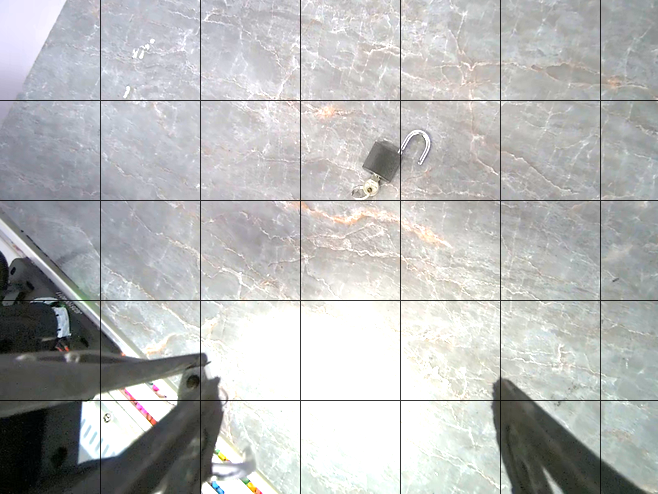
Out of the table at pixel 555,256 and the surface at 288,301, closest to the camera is the table at pixel 555,256.
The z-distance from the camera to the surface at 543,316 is 23.8 cm.
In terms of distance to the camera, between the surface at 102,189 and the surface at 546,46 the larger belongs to the surface at 102,189.
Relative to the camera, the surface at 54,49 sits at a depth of 41.7 cm.
